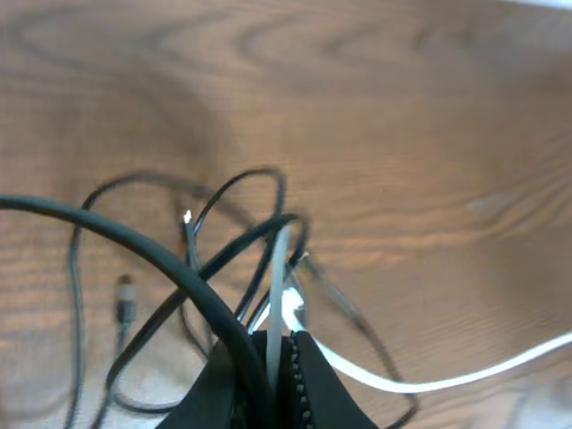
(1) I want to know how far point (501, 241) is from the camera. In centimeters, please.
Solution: Approx. 49.1 cm.
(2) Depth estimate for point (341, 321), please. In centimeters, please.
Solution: Approx. 38.1 cm.
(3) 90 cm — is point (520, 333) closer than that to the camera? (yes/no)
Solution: Yes.
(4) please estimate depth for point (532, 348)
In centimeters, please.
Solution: Approx. 47.5 cm.
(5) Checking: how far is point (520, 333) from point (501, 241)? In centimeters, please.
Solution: Approx. 11.1 cm.
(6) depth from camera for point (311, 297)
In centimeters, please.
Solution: Approx. 37.4 cm.
